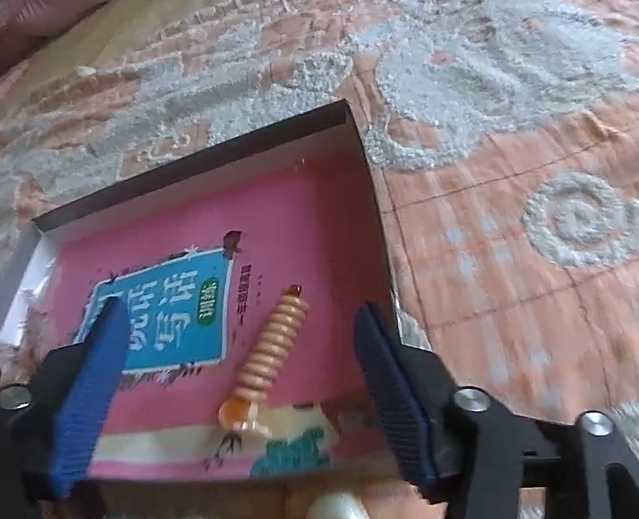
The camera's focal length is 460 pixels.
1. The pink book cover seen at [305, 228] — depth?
0.284 m or so.
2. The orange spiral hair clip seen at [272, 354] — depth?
0.219 m or so.
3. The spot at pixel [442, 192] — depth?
0.265 m or so.
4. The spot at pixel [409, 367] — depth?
0.097 m or so.
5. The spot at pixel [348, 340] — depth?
0.227 m or so.
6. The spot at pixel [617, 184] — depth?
0.219 m or so.
